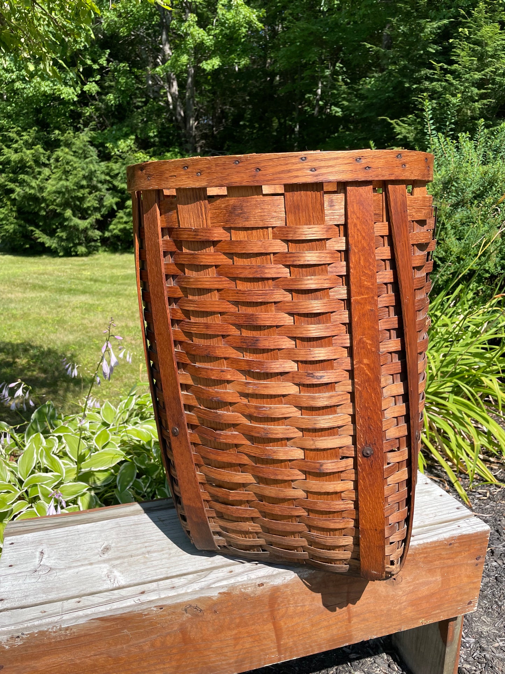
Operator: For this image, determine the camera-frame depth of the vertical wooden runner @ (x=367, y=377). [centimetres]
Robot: Around 82.3 cm
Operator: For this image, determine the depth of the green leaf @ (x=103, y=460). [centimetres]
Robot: Around 152.7 cm
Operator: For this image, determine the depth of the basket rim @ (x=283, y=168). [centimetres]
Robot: Around 78.1 cm
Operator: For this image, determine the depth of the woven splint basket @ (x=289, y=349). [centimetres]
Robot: Around 82.7 cm
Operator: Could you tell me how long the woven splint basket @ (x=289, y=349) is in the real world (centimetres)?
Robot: Around 46.1 cm
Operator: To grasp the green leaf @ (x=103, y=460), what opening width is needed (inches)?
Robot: Around 3.0 in
